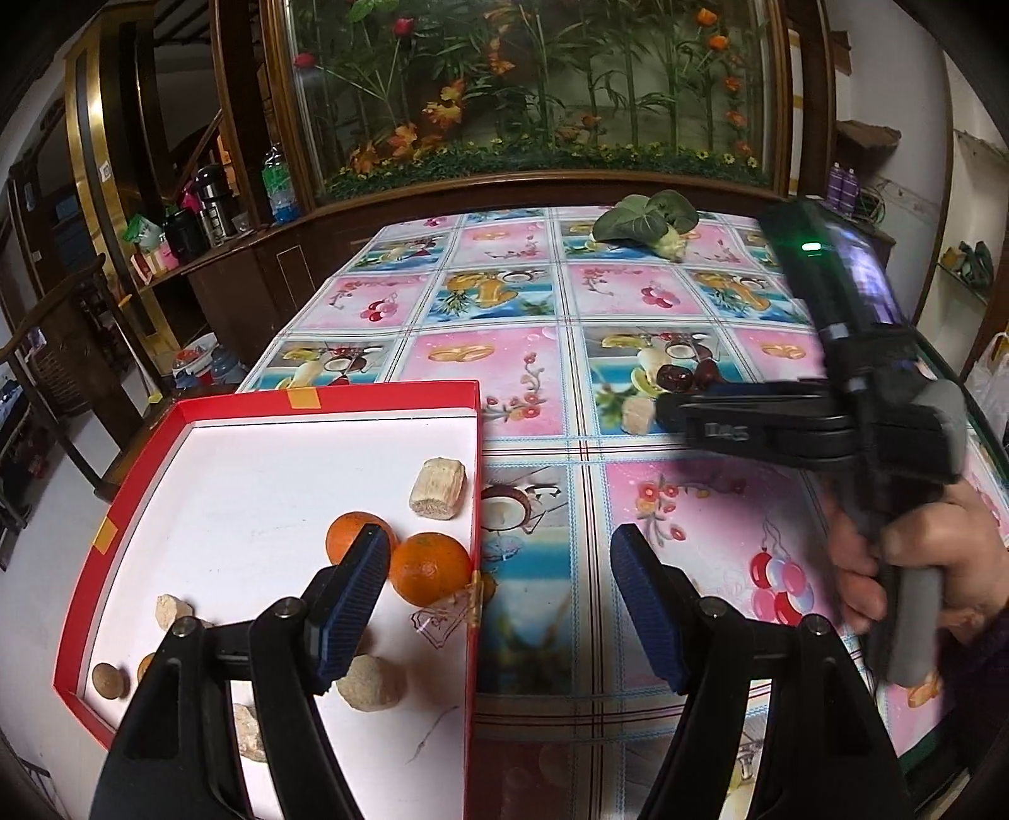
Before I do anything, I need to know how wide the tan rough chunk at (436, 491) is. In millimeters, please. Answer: 23 mm.
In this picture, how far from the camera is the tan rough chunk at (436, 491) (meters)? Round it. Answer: 0.18 m.
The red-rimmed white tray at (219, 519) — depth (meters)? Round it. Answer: 0.19 m.
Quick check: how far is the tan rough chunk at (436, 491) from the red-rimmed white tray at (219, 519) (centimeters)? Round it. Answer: 15 cm.
